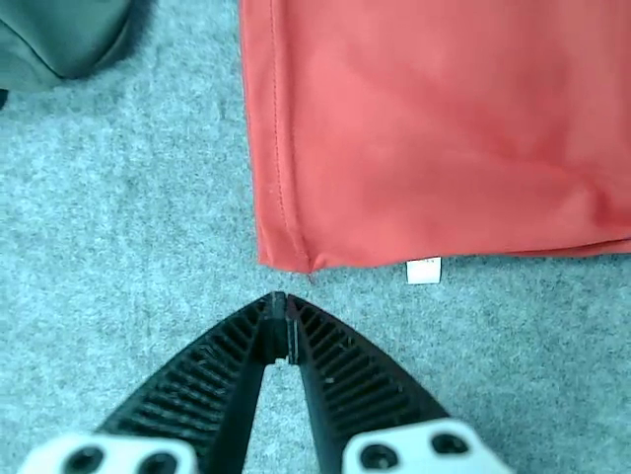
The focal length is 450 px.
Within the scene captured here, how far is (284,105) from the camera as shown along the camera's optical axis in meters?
0.191

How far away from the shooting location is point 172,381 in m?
0.093

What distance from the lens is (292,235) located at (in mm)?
196

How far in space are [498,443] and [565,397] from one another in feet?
0.124

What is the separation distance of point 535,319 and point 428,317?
4.8 cm

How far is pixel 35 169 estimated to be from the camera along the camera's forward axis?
0.207 meters

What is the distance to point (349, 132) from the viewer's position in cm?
19.2

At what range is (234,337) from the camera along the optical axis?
0.112 m

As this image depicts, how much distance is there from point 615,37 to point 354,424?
20.1 cm

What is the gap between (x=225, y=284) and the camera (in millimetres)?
209

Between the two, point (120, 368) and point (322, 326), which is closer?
point (322, 326)

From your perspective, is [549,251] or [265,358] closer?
[265,358]

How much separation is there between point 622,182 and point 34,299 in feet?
0.891

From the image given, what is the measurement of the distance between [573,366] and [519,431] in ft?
0.128

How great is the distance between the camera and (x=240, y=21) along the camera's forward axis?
18.9 centimetres

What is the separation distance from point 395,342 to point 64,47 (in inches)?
7.34

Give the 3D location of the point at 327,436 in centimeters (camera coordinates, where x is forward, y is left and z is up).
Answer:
(8.0, -0.4, -3.6)

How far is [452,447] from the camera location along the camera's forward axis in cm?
7.7

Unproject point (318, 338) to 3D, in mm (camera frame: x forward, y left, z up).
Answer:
(111, -4, -26)

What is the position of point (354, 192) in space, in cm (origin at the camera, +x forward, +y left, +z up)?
(20.0, -2.3, 1.8)

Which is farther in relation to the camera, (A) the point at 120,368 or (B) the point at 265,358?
(A) the point at 120,368
